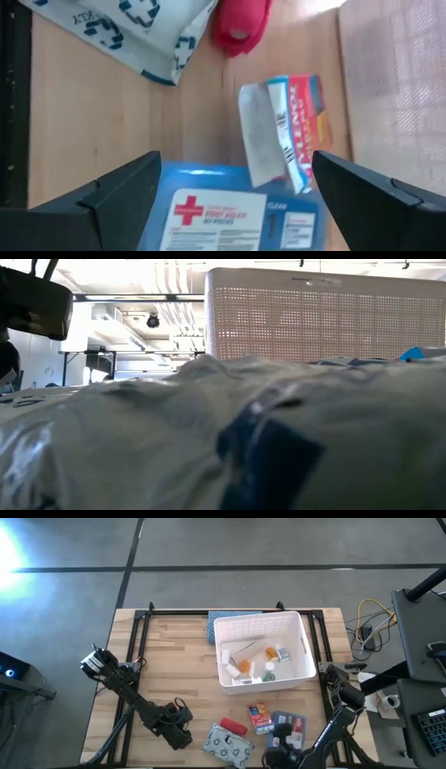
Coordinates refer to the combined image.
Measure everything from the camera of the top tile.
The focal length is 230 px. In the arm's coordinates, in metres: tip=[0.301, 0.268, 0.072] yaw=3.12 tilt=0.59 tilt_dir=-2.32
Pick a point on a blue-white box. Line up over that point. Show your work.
Blue-white box: pixel (223, 216)
Where the gripper would land: (193, 154)
Error right in the image ≈ 0.009 m
Error up in the image ≈ -0.038 m
Image right, in the arm's axes = (cos(yaw), sin(yaw)) = (cos(3.12), sin(3.12)) = (-1.000, 0.022)
Image up, in the arm's axes = (-sin(yaw), cos(yaw)) = (-0.022, -1.000)
Move = error right · image right + error up · image up = 0.009 · (-1.000, 0.022) + (-0.038) · (-0.022, -1.000) = (-0.008, 0.038) m
Target = tip + move = (0.301, 0.268) + (-0.008, 0.038) = (0.293, 0.306) m
Length of the move = √((-0.008)² + 0.038²) = 0.039 m
Lined up before the move (within 0.02 m)? 0.039 ≥ 0.02, so no
